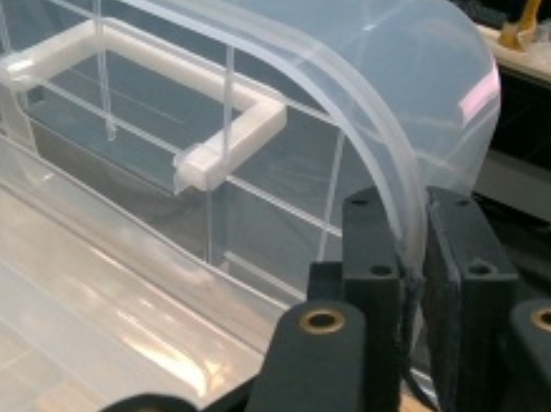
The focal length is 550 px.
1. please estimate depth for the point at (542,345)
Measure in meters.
0.064 m from the camera.
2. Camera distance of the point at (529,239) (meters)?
1.801 m or so.
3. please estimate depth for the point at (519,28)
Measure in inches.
I'd estimate 40.3 in.
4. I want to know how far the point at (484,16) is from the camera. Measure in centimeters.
About 120.4 cm from the camera.
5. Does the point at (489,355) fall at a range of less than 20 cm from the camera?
yes
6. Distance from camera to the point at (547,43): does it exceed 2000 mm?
no
